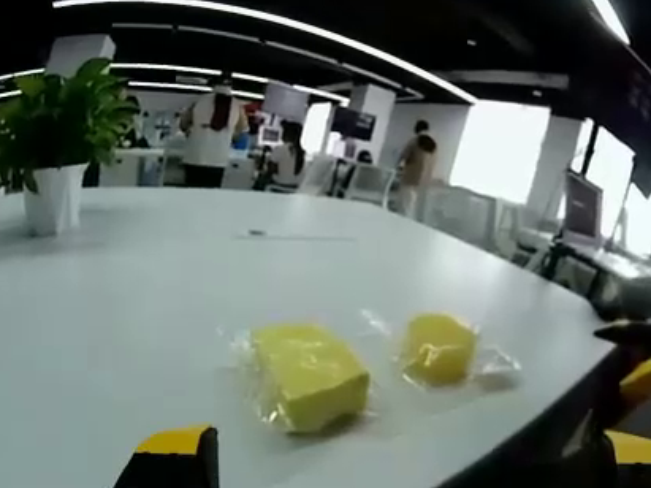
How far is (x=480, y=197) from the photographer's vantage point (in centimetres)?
164.6

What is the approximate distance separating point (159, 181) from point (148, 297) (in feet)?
10.170

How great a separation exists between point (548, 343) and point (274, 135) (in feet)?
11.036

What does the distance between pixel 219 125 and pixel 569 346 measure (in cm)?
276.4

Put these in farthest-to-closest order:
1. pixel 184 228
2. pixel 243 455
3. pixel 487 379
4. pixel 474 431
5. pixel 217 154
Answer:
pixel 217 154 > pixel 184 228 > pixel 487 379 > pixel 474 431 > pixel 243 455

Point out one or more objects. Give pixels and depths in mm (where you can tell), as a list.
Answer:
- yellow block [306, 374]: 226 mm
- large white table [75, 338]
- potted plant [54, 149]

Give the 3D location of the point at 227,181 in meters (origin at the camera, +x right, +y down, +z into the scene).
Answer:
(-0.986, -0.617, 3.185)

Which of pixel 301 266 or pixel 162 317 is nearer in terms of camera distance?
pixel 162 317

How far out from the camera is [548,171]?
13.360 feet

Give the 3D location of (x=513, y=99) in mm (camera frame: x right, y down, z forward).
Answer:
(2866, -2461, 4447)

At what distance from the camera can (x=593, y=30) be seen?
0.589m

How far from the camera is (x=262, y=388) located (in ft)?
0.734

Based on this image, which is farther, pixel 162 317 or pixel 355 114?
pixel 355 114

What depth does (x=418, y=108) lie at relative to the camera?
618.5 cm

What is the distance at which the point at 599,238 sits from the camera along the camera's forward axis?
90.8 cm

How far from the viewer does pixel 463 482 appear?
7.14 inches

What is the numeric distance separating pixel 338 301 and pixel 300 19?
418.5 centimetres

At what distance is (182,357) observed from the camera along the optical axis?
11.00 inches
